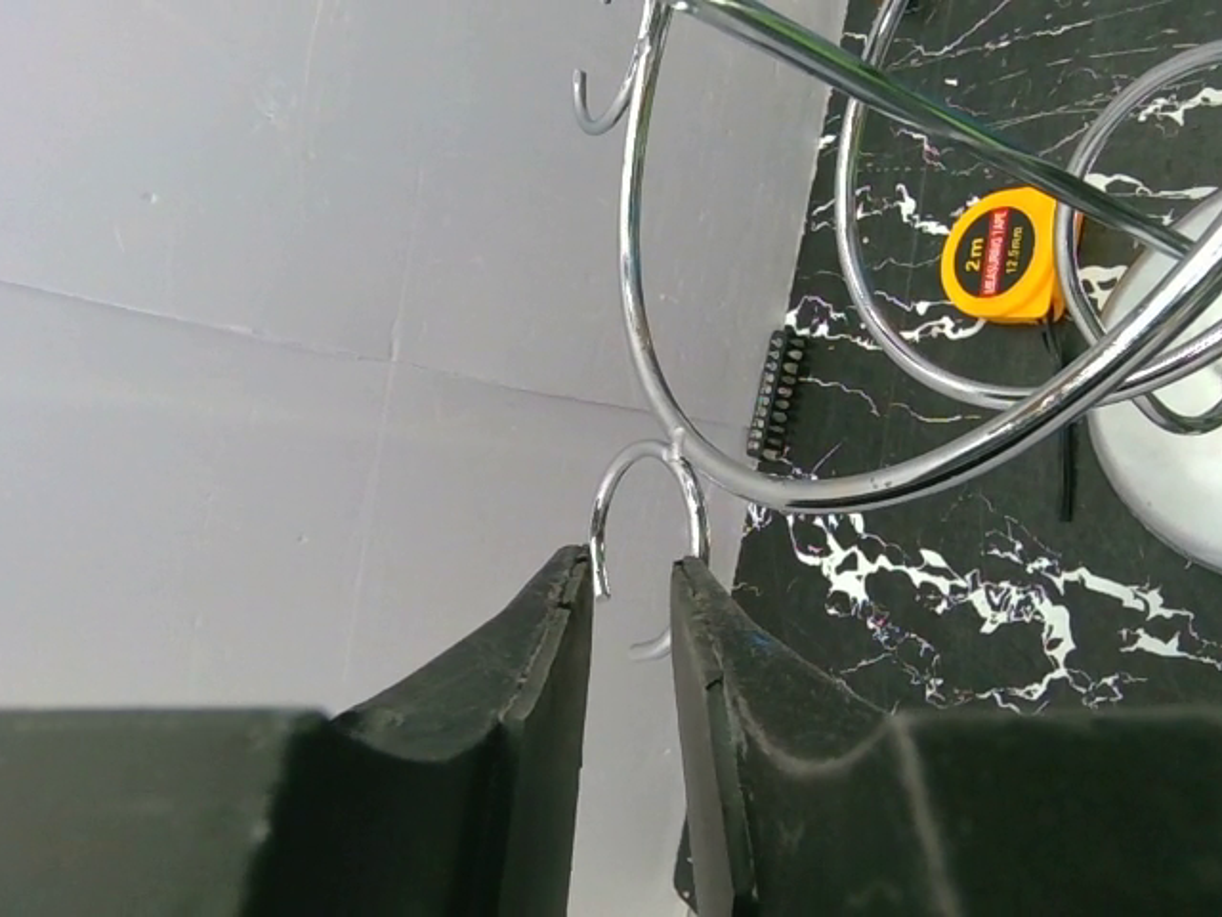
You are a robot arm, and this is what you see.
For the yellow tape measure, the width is 5.0 centimeters.
